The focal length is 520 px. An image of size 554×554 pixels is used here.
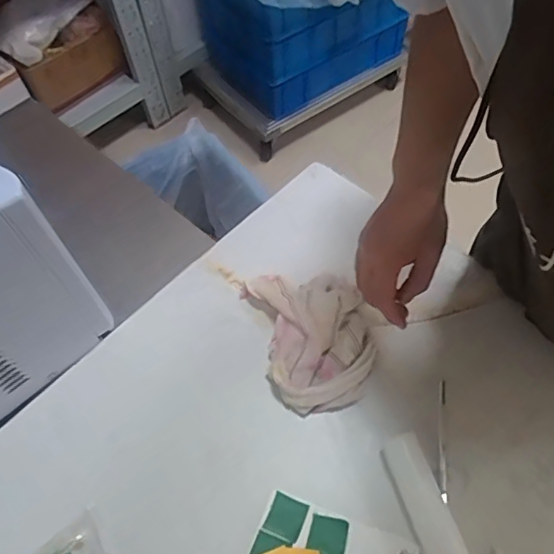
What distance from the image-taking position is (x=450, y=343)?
597 mm

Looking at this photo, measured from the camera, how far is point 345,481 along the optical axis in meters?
0.526

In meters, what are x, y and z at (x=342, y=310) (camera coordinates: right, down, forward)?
(0.075, 0.038, 0.590)

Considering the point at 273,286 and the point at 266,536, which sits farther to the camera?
the point at 273,286

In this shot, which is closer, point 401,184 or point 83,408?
point 401,184

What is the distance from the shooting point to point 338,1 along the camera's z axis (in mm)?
1541

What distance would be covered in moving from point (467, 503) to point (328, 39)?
1.571 meters

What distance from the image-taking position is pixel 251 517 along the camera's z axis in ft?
1.686

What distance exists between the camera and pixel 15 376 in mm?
568

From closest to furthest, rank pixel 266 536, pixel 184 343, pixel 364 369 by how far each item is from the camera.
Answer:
pixel 266 536, pixel 364 369, pixel 184 343

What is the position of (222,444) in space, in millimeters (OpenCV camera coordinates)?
(-57, 176, 555)

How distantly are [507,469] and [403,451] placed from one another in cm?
11.1

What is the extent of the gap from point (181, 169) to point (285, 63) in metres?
0.687

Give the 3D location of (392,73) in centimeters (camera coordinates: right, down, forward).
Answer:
(44.4, -78.1, 198.5)

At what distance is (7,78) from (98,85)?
1.014ft

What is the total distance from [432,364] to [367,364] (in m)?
0.078

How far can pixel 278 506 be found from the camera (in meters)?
0.516

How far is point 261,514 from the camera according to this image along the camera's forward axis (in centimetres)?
51.4

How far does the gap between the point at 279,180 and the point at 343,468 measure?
146.7cm

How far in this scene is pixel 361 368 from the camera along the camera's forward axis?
566 mm

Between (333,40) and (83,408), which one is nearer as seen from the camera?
(83,408)

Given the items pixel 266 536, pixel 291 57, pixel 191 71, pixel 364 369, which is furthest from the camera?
pixel 191 71

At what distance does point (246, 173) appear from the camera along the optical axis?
1154 millimetres
